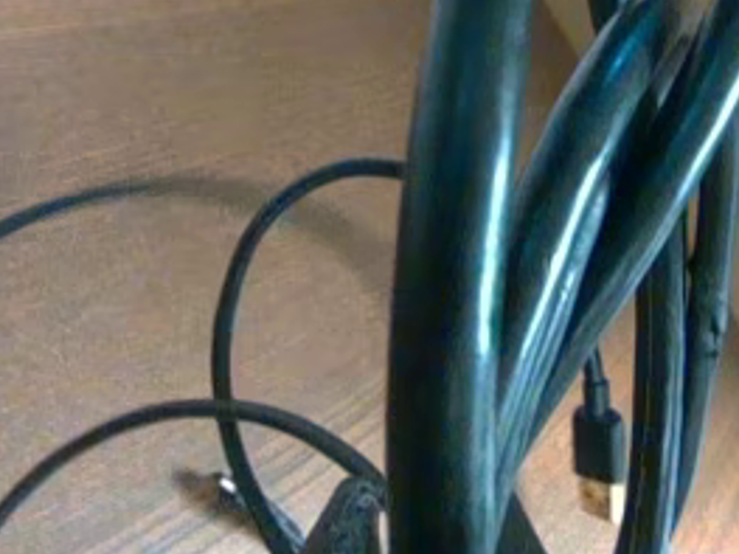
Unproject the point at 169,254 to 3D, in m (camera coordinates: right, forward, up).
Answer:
(-0.102, 0.485, 0.012)

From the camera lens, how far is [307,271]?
21.38 inches

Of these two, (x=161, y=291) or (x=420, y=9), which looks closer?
(x=161, y=291)

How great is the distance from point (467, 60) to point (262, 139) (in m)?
0.507

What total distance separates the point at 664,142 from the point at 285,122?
50.5 cm

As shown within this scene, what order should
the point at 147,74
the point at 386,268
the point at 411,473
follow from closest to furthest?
the point at 411,473
the point at 147,74
the point at 386,268

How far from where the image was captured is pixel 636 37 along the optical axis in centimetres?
8.8

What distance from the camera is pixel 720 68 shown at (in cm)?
8.8

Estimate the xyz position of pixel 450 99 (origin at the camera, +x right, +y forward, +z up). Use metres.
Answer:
(0.006, 0.064, 0.013)

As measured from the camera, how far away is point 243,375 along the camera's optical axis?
48.4 cm

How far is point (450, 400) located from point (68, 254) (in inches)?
16.09

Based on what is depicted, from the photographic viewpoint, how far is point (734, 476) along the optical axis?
2.552 ft

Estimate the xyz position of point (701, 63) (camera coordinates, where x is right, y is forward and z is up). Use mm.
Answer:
(34, 89, 22)

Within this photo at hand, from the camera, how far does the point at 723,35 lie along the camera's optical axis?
0.291 ft

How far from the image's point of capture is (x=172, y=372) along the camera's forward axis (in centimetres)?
45.8

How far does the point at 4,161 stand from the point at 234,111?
0.153 m

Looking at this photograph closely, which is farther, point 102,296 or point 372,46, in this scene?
point 372,46

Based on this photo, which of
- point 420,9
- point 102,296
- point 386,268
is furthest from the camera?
point 420,9

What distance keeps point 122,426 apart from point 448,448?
1.266ft

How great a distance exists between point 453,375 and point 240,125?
0.504m

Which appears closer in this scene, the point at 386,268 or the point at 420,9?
the point at 386,268

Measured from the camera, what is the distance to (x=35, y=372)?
41.3 cm

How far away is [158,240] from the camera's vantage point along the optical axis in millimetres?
482
